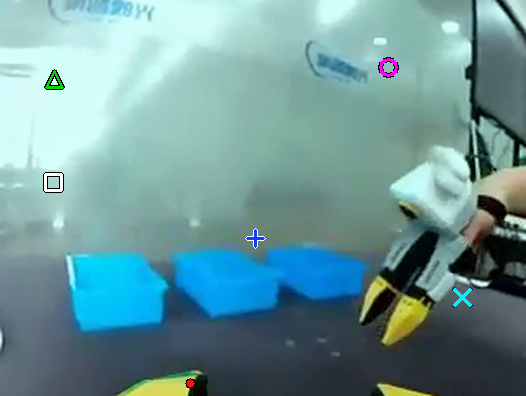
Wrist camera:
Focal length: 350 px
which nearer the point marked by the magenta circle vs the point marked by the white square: The point marked by the white square
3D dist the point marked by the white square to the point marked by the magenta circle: 101.8 cm
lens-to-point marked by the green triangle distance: 55.9 cm
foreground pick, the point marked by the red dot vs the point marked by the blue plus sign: The point marked by the red dot
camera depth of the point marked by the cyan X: 59.9 cm
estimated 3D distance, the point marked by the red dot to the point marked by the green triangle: 67.2 cm
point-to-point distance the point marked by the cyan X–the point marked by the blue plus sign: 50.4 cm
